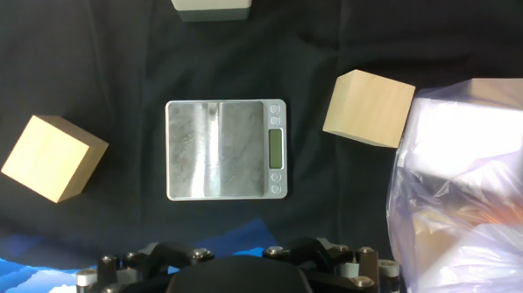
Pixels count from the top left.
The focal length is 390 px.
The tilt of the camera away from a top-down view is 4 deg.
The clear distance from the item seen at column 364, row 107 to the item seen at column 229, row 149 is 37 mm.
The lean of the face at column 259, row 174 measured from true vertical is 87 deg.
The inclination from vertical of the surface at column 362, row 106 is 87 deg.
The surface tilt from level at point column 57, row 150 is 1 deg.
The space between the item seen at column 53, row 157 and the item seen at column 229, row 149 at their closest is 58 mm.
